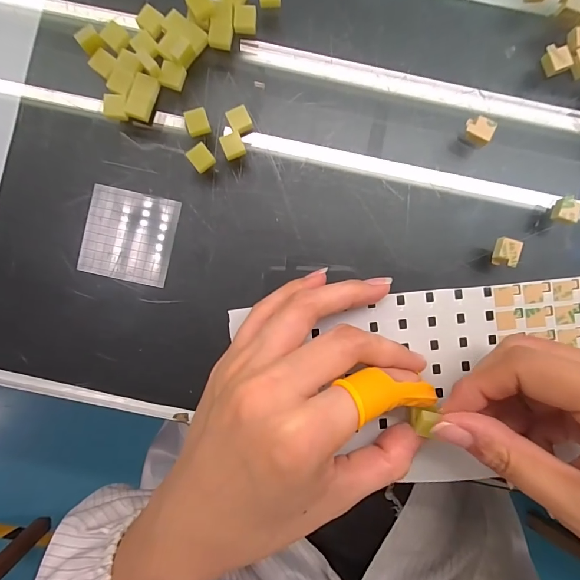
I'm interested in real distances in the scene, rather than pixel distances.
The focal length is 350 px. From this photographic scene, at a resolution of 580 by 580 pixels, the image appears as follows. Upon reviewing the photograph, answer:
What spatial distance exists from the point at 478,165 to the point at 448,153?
0.074 meters

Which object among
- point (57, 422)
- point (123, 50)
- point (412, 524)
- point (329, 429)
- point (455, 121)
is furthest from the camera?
point (57, 422)

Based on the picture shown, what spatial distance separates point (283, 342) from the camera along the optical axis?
5.74 inches

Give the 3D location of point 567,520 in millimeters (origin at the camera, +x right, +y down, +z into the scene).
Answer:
(96, 80, 122)

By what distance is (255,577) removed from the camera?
281 millimetres

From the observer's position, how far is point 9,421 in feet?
4.095

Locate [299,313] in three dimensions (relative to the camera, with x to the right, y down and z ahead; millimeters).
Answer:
(4, 10, 148)

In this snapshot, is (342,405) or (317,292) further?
(317,292)

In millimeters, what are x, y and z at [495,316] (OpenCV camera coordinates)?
(102, 13, 176)

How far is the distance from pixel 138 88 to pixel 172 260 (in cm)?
235.2

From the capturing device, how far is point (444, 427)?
14.1 cm

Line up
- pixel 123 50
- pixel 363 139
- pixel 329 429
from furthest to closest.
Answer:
pixel 363 139 → pixel 123 50 → pixel 329 429

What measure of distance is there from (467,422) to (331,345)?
62mm

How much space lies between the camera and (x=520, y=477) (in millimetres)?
130

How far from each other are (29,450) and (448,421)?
66.41 inches

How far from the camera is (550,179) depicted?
70.2 centimetres

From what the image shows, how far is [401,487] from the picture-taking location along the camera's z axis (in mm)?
278

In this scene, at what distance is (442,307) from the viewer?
6.91 inches

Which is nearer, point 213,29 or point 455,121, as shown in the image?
point 213,29

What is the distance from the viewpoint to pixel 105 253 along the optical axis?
2343 millimetres

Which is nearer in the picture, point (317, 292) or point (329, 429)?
point (329, 429)

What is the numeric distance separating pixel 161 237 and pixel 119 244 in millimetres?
275

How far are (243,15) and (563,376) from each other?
209mm
